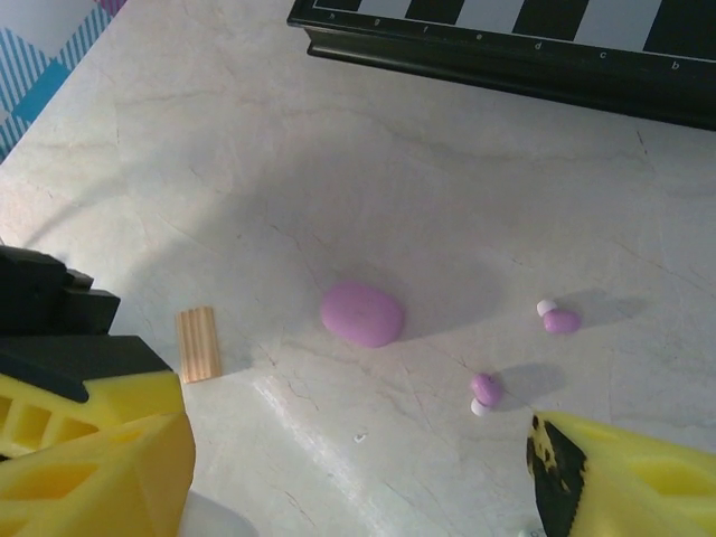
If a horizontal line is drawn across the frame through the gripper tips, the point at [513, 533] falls below it.
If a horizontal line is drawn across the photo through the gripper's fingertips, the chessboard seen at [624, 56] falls above it.
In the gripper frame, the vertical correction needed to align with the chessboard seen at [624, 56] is 7.2 cm up.
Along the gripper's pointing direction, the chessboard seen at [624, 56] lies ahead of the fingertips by 22.9 cm.
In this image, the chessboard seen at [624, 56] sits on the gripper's right.
